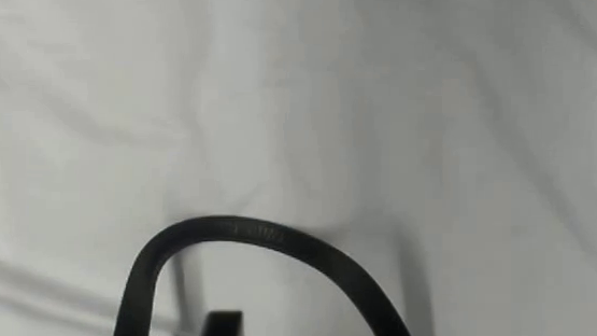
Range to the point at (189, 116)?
0.439 m
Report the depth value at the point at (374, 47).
0.429 m
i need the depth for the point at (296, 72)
0.433 m
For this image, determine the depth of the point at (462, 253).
0.434 m
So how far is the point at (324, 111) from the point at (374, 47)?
0.043 m
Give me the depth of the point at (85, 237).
0.448 m
